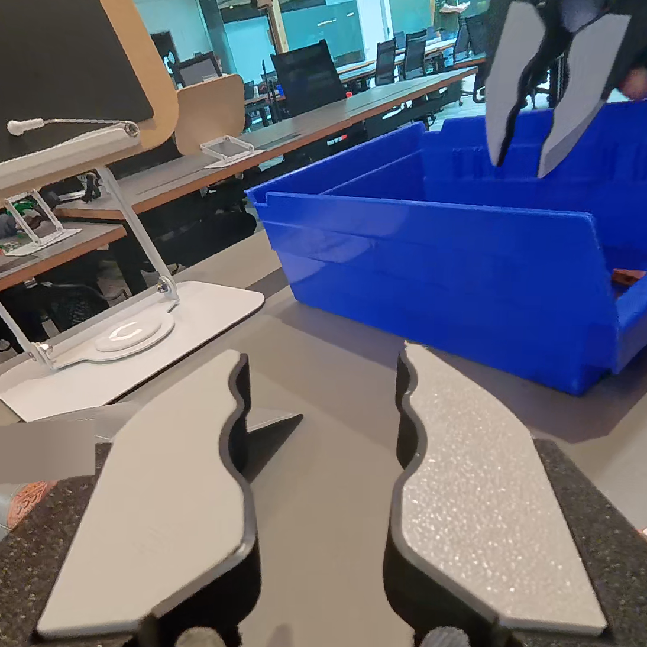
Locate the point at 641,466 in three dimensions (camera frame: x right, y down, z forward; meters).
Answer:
(0.140, 0.064, 0.201)

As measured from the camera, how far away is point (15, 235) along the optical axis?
1.931 meters

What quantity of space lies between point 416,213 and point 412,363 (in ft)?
0.524

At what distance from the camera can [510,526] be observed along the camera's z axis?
0.232 ft

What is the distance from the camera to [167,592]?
6.1 centimetres

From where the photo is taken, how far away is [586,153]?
0.383m

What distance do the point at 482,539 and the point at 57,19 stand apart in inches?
20.66

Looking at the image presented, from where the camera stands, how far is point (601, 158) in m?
0.376

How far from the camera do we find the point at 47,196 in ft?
6.604

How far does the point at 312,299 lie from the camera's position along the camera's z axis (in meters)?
0.418

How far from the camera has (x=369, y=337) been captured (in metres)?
0.354

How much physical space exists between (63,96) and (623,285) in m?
0.466

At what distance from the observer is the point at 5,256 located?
1651mm

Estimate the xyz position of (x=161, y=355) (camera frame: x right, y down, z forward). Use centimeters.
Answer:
(-13.7, 3.0, 40.4)

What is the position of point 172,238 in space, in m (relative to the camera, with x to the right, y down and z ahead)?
(-0.659, -0.350, 2.165)

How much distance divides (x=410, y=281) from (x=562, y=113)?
0.478 ft
